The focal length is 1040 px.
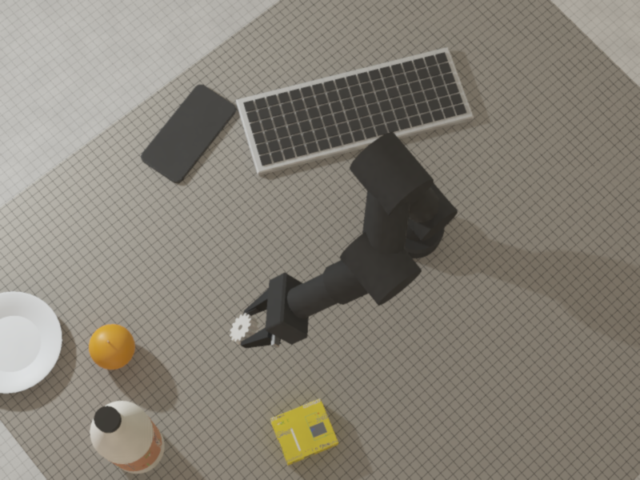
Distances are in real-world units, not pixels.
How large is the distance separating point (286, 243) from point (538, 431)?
0.469 meters

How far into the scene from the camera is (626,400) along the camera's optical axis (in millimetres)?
1553

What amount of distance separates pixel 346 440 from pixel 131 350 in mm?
338

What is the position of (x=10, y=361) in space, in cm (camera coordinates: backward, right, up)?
(-152.5, -45.4, -17.7)

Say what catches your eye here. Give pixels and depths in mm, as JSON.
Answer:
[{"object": "box", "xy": [304, 431], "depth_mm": 1491}, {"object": "bottle", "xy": [127, 437], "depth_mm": 1280}, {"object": "keyboard", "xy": [353, 110], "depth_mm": 1655}, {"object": "gear", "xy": [243, 328], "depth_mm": 1364}]

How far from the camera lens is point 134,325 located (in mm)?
1554

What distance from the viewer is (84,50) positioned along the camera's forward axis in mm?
2621

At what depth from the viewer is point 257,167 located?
1623mm

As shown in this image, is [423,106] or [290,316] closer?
[290,316]

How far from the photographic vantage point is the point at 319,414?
149.9 cm

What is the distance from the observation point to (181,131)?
164.1 centimetres

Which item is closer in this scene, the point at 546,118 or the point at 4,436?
the point at 546,118

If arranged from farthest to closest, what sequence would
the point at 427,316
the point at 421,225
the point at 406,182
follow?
the point at 427,316
the point at 421,225
the point at 406,182

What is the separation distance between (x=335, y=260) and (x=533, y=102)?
421mm

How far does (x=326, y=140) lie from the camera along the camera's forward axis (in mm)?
1638

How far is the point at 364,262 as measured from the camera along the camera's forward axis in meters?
1.209

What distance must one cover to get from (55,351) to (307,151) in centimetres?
48.8

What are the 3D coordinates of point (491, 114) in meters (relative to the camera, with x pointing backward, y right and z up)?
(-1.683, 0.277, 0.202)
